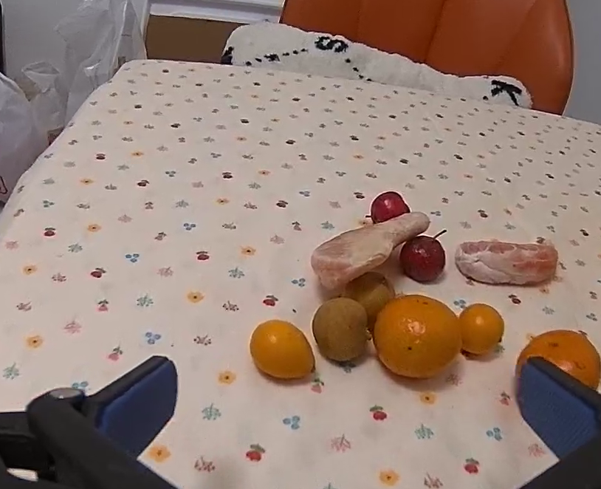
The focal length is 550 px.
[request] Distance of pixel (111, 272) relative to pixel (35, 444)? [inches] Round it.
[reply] 7 inches.
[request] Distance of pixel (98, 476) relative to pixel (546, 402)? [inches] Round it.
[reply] 4 inches.
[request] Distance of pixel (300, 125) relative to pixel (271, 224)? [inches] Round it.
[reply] 6 inches.
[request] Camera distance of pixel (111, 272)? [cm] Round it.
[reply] 27 centimetres.
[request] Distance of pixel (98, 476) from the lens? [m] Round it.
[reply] 0.07 metres.
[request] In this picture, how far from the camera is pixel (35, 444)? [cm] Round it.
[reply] 9 centimetres.
